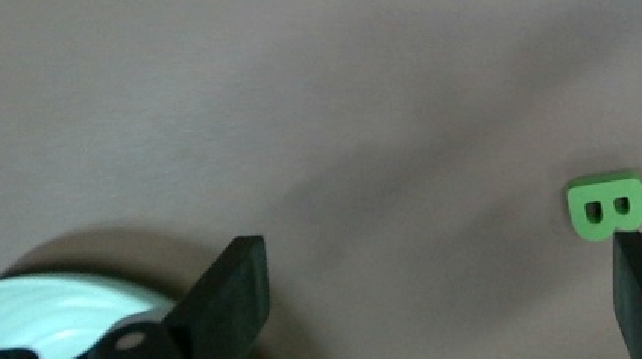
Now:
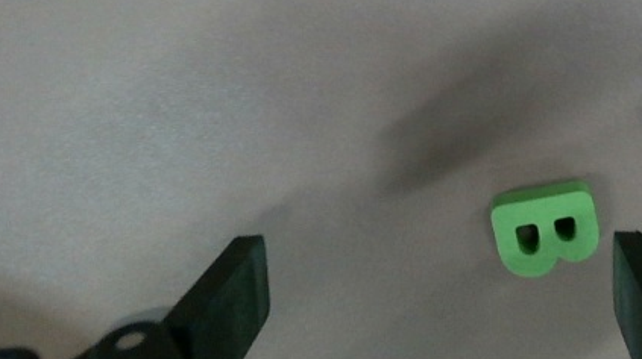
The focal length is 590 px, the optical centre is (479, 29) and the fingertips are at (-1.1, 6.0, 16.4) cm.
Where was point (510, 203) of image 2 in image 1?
[580, 185]
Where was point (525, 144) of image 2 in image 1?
[593, 142]
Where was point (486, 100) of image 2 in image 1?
[565, 109]
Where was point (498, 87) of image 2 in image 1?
[574, 99]
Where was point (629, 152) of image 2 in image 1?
out of view
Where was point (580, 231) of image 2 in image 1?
[633, 207]
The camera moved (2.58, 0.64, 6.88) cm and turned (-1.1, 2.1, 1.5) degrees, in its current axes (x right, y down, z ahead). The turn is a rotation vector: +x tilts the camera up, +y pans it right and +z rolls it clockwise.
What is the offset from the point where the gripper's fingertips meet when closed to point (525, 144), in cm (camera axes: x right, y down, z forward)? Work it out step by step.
In image 1: (593, 142)
Lens distortion: small
Without the rotation = (593, 142) rotated by (1.1, -2.1, -1.5) degrees = (573, 127)
Parallax in x = 573 - 525 = 48 px
Pixels from centre = 573 - 479 = 94 px
Depth = (focal length * move right - pixels from centre * move ahead) / parallax = (590 * 2.58 - 94 * 6.88) / 48 = (1522.2 - 646.72) / 48 = 875.48 / 48 = 18.2 cm
Right of the camera = (x - centre x) * depth / focal length = (525 - 479) * 18.2 / 590 = 1.4 cm
Down from the camera = (y - centre y) * depth / focal length = (144 - 29) * 18.2 / 590 = 3.5 cm
From the fingertips = (right, down, depth) - fingertips = (1.4, 3.5, 18.2) - (-1.1, 6.0, 16.4) = (2.5, -2.5, 1.8) cm
Between the fingers? no
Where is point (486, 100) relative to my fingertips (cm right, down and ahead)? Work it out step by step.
In image 1: (565, 109)
Lens distortion: small
Without the rotation = (565, 109) rotated by (1.1, -2.1, -1.5) degrees = (545, 95)
Parallax in x = 545 - 486 = 59 px
Pixels from centre = 545 - 479 = 66 px
Depth = (focal length * move right - pixels from centre * move ahead) / parallax = (590 * 2.58 - 66 * 6.88) / 59 = (1522.2 - 454.08) / 59 = 1068.12 / 59 = 18.1 cm
Right of the camera = (x - centre x) * depth / focal length = (486 - 479) * 18.1 / 590 = 0.2 cm
Down from the camera = (y - centre y) * depth / focal length = (100 - 29) * 18.1 / 590 = 2.2 cm
From the fingertips = (right, down, depth) - fingertips = (0.2, 2.2, 18.1) - (-1.1, 6.0, 16.4) = (1.3, -3.8, 1.7) cm
Between the fingers? no
